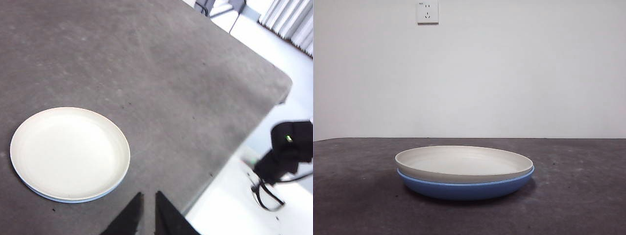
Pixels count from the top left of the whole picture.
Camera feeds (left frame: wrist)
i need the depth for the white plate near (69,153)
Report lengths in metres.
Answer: Approximately 0.494 m.
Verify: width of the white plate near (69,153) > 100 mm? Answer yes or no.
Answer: yes
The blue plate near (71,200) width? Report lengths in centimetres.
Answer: Maybe 21.1 cm.
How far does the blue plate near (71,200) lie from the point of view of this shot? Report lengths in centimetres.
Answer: About 43.0 cm from the camera.
